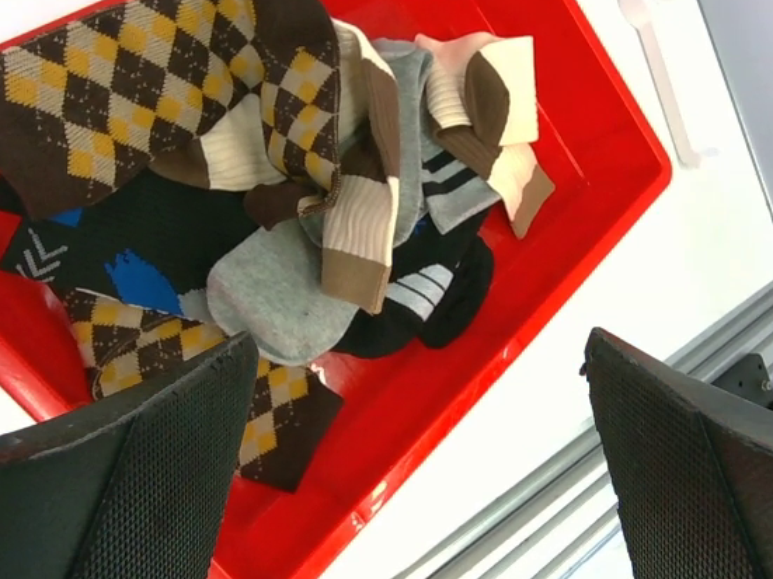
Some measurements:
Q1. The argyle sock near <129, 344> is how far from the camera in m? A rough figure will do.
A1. 0.31

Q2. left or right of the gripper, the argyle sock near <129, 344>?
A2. left

